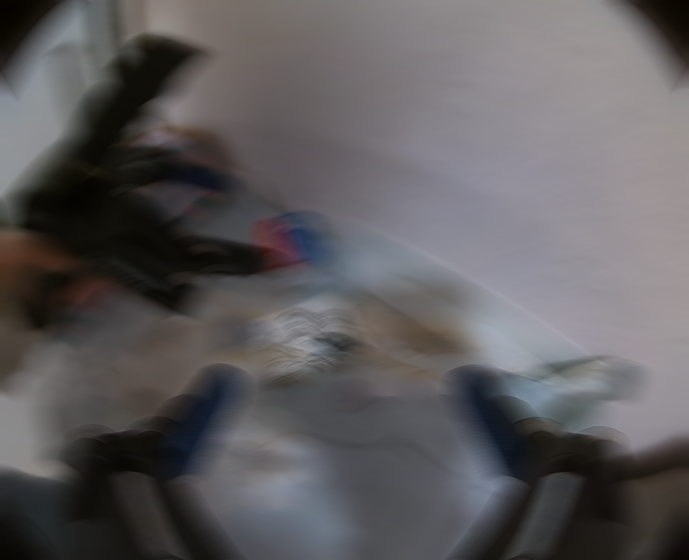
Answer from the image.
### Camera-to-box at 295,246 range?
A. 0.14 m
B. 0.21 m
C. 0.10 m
B

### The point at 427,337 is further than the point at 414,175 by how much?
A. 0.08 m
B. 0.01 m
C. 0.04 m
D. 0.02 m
C

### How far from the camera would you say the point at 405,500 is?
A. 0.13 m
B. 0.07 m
A

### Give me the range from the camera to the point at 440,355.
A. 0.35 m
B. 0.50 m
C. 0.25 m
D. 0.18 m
D

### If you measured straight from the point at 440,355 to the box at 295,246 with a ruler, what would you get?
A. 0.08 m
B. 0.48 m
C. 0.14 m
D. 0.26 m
C

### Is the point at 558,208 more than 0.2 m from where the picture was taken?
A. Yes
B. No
B

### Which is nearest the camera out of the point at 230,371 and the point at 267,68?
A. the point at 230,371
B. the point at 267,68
A

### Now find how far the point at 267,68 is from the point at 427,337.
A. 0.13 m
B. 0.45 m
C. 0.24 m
C

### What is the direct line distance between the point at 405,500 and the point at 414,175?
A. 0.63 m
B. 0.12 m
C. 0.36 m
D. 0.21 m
D

